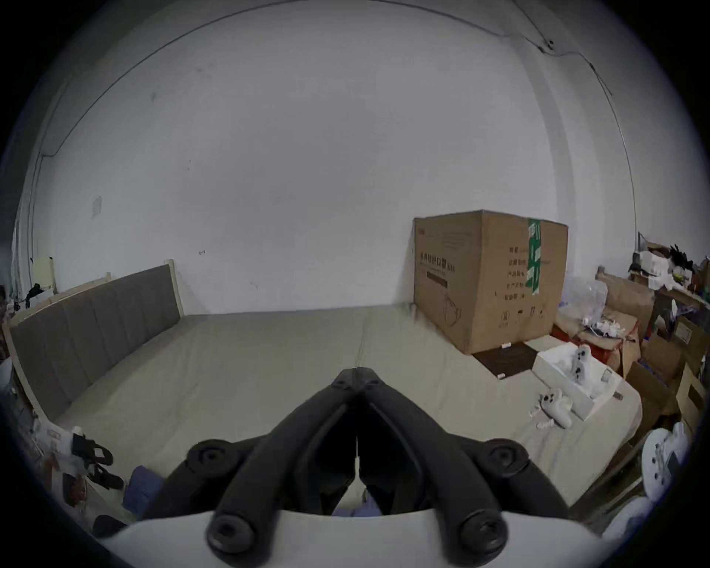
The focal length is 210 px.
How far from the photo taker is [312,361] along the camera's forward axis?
675mm

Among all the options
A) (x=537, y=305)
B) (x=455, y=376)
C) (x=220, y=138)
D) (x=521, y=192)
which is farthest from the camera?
(x=521, y=192)

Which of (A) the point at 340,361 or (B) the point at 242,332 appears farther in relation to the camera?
(B) the point at 242,332

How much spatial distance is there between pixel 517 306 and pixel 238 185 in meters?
1.46

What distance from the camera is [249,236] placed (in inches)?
41.98

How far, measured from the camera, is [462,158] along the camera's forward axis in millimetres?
1055

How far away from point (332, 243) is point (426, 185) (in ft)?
2.12

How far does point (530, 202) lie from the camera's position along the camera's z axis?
116.4 centimetres

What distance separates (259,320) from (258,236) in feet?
1.50

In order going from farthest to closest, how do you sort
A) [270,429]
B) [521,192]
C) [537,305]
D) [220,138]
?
[521,192] > [220,138] > [537,305] > [270,429]

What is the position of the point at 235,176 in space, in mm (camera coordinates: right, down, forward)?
(-684, -615, 971)

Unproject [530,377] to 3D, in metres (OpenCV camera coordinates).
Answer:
(0.556, 0.293, 0.468)

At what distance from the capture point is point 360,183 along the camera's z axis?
3.473 ft

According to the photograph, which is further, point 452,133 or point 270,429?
point 452,133

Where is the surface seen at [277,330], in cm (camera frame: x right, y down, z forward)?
(-36.2, 21.2, 92.1)

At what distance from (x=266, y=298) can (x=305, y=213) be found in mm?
535

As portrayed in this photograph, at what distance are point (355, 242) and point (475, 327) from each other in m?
0.75

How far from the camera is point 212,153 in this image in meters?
0.91

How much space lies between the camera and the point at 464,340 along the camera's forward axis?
2.229 feet

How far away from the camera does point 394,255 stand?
1175mm

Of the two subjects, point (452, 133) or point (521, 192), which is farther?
point (521, 192)

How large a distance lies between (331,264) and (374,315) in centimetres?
36.6

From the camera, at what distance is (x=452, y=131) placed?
1.00 metres
